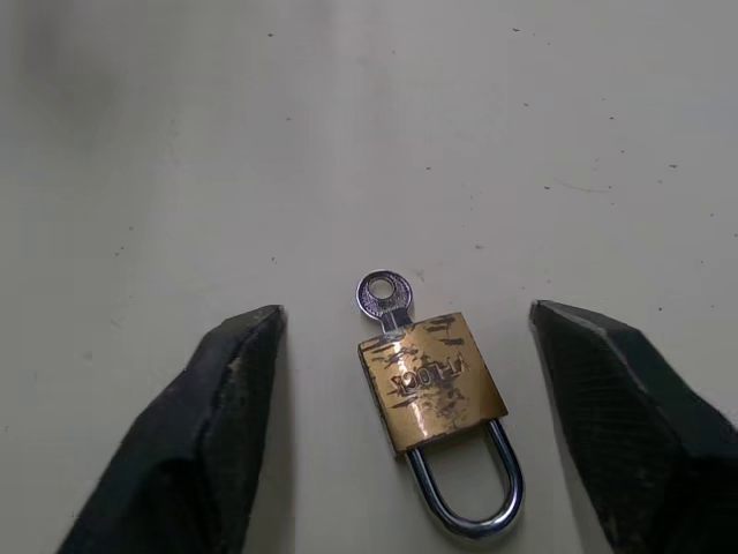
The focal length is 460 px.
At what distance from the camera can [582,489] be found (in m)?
0.090

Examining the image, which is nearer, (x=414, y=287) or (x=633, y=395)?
(x=633, y=395)

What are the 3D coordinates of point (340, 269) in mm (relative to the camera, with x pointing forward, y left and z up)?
(116, 7, 1)

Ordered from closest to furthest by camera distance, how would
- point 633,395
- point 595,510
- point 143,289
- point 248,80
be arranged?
point 633,395, point 595,510, point 143,289, point 248,80

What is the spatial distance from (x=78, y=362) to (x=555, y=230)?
126mm

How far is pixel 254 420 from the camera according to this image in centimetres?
7.6

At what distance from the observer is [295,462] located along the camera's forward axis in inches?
3.71

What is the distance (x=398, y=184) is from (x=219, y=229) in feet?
0.168

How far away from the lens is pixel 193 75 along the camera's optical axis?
0.144 metres

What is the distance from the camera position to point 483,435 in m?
0.097

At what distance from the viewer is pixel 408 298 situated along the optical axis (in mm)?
109

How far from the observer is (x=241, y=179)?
12.7cm

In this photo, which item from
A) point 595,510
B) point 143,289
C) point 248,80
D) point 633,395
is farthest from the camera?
point 248,80

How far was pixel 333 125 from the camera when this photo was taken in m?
0.138

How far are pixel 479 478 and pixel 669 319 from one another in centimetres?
6.6

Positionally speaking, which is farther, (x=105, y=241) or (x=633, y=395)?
(x=105, y=241)

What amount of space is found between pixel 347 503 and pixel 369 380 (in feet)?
0.083

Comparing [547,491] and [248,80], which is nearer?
[547,491]

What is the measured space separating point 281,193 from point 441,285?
2.00 inches

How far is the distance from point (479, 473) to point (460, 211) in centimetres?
6.8

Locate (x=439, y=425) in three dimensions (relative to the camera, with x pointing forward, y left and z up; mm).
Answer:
(89, -14, -30)

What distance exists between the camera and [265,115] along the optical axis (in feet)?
0.454

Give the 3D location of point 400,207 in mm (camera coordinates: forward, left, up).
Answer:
(126, -9, 19)
